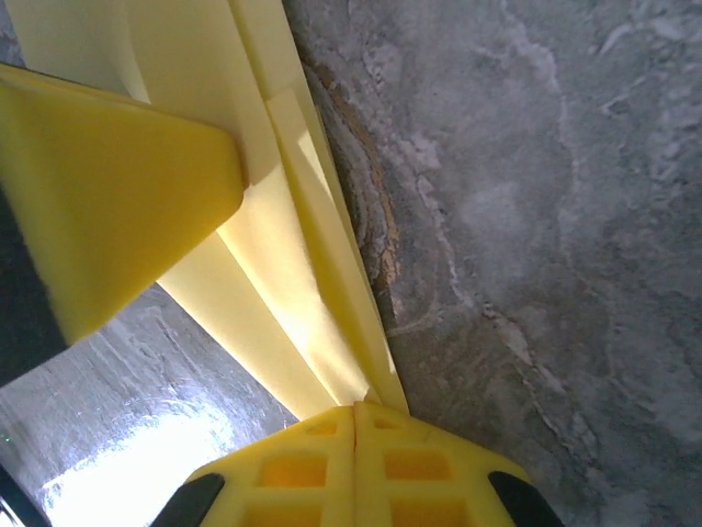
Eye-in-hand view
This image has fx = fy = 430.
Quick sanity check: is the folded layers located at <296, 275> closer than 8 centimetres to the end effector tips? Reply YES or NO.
YES
